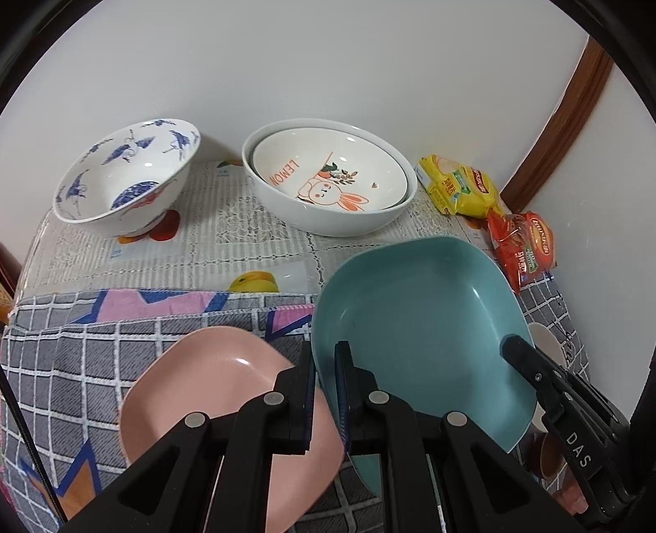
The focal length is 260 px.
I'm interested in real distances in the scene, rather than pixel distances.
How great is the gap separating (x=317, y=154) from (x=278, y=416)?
332 mm

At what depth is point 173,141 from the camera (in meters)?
0.24

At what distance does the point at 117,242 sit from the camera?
218mm

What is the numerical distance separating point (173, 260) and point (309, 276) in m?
0.14

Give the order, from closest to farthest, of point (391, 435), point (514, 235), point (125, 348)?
point (391, 435)
point (125, 348)
point (514, 235)

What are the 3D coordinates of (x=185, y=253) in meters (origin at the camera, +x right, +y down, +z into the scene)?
(-0.145, -0.015, 0.230)

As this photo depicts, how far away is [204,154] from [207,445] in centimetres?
36.3

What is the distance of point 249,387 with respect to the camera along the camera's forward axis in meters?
0.16

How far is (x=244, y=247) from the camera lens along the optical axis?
250 millimetres

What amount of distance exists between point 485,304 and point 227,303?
203mm

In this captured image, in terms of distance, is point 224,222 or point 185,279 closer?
point 185,279

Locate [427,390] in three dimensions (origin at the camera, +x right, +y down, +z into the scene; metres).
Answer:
(0.059, 0.072, 0.129)

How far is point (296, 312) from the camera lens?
8.53 inches

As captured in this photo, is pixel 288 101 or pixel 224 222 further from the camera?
pixel 288 101

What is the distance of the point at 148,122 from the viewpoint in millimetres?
227

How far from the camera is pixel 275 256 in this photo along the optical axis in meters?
0.25

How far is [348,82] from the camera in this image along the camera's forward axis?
11.18 inches

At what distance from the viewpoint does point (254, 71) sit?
24.1 cm

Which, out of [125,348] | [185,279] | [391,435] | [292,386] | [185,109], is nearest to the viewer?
[391,435]

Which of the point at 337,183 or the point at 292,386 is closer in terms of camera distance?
the point at 292,386

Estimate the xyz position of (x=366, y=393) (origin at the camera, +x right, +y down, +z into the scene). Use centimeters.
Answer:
(1.3, 4.3, 7.9)

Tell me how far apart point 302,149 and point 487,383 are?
1.091ft

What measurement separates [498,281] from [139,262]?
0.32 meters
